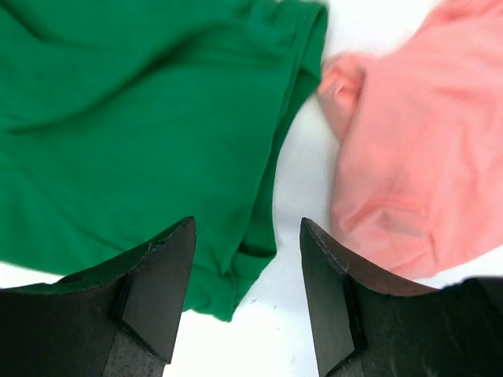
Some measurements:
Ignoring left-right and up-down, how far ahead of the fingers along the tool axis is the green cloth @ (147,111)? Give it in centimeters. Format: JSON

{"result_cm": 6.3}

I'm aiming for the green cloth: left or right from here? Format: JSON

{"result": "left"}

